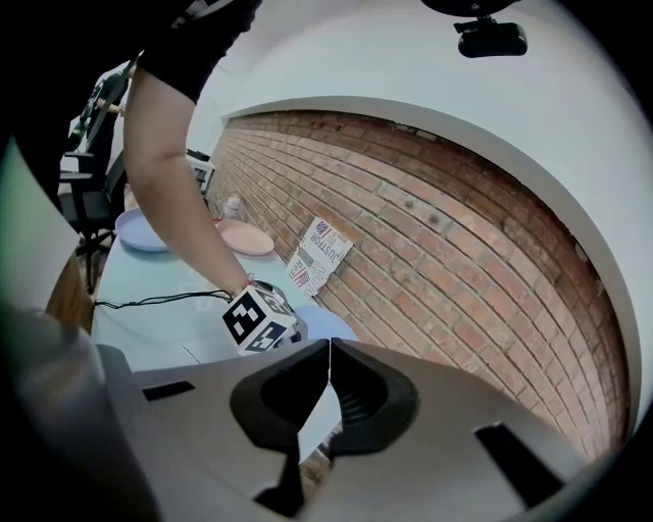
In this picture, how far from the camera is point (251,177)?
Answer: Estimated at 96.7cm.
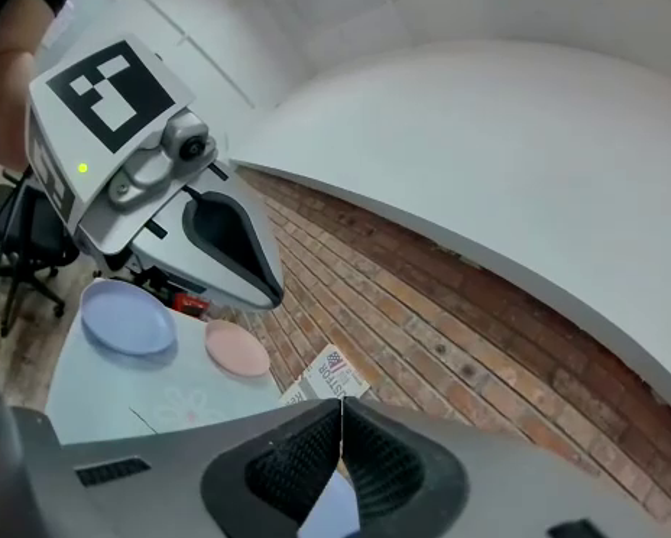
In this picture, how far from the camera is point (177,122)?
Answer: Estimated at 9.7cm.
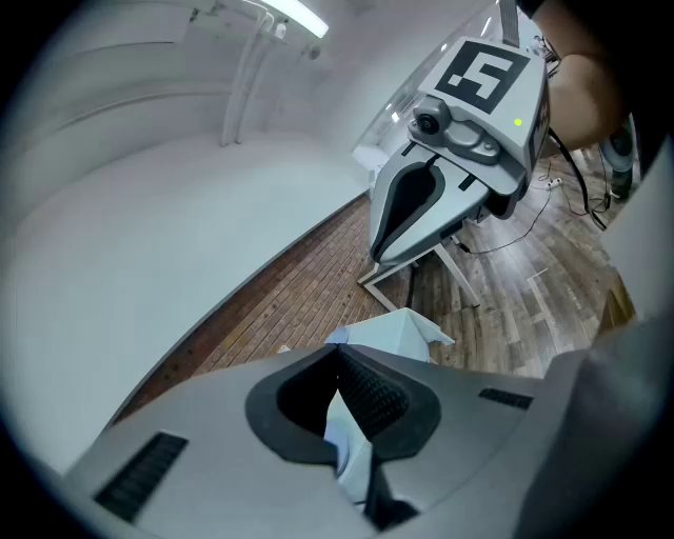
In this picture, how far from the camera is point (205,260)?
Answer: Estimated at 78.4cm.
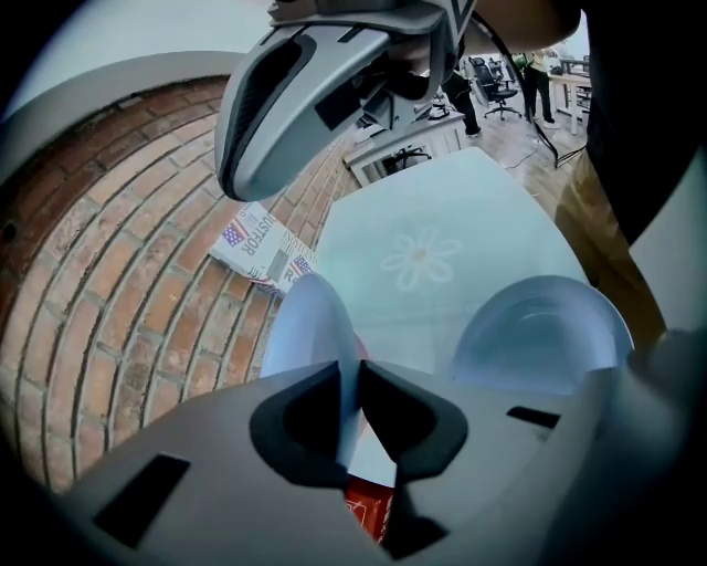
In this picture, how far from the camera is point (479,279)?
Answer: Estimated at 24.1cm.
